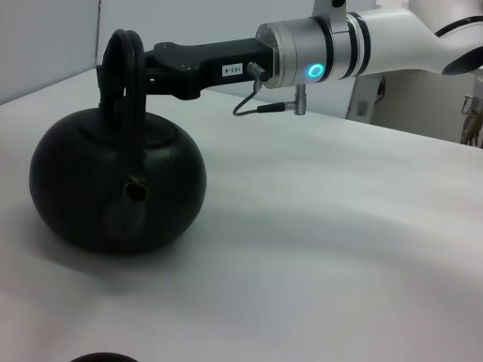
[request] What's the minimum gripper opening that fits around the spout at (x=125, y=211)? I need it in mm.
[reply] 25 mm
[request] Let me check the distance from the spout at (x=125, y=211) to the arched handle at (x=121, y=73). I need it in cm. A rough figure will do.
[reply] 10 cm
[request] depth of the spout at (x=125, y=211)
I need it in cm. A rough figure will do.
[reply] 38 cm
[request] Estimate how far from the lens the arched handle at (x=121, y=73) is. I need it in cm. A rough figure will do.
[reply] 40 cm
